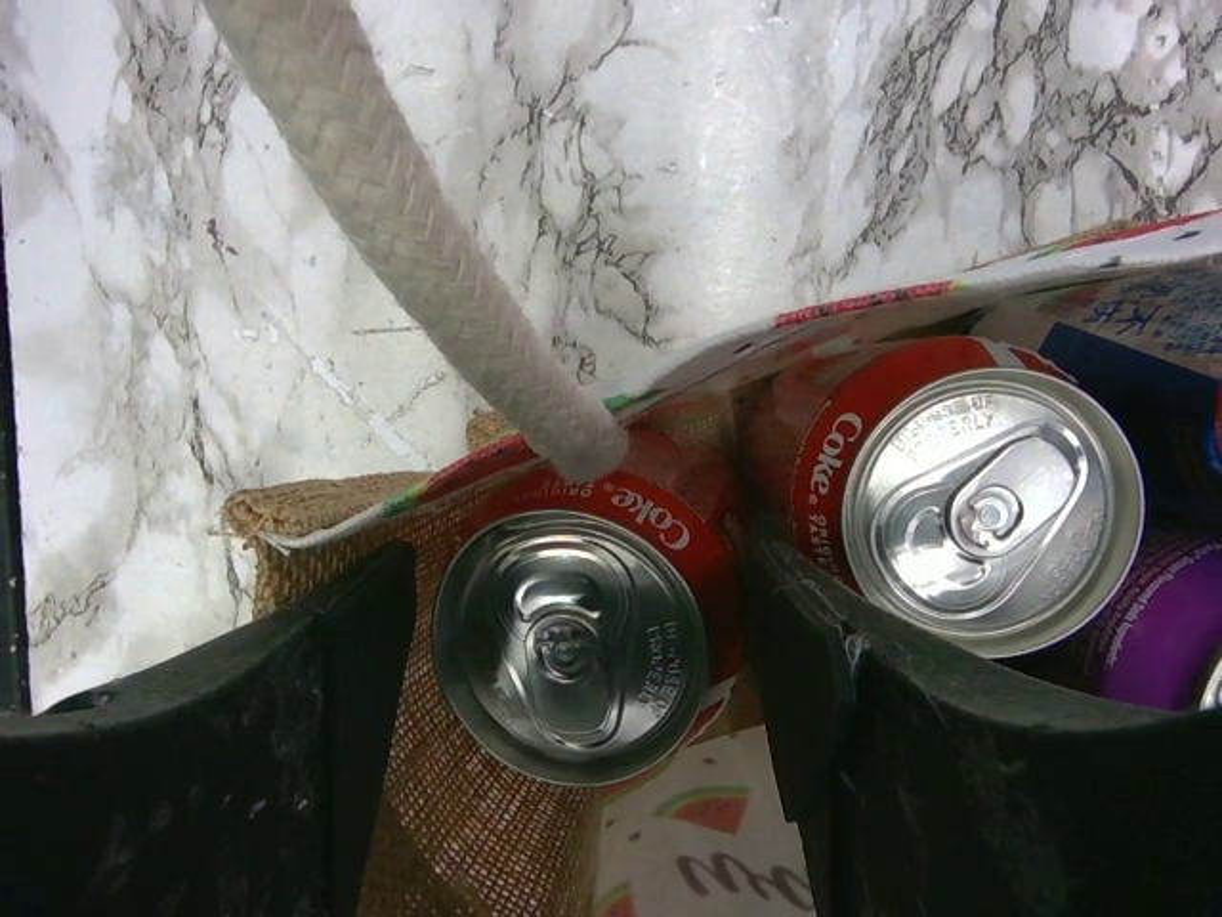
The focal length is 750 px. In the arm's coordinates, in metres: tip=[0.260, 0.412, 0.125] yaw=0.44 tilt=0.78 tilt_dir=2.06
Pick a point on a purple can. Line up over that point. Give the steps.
Purple can: at (1148, 654)
Spot straight below the gripper: (580, 554)
Offset right in the picture ≈ 0.107 m
Offset up in the picture ≈ -0.016 m
Picture right, in the arm's axes = (cos(yaw), sin(yaw)) = (cos(0.44), sin(0.44)) = (0.905, 0.426)
Picture up, in the arm's axes = (-sin(yaw), cos(yaw)) = (-0.426, 0.905)
Move = offset right × picture right + offset up × picture up = 0.107 × (0.905, 0.426) + (-0.016) × (-0.426, 0.905) = (0.104, 0.031) m
Goal = tip + move = (0.260, 0.412) + (0.104, 0.031) = (0.364, 0.443) m
Distance to move = √(0.104² + 0.031²) = 0.109 m
Lined up before moving (within 0.02 m)? 0.109 ≥ 0.02, so no
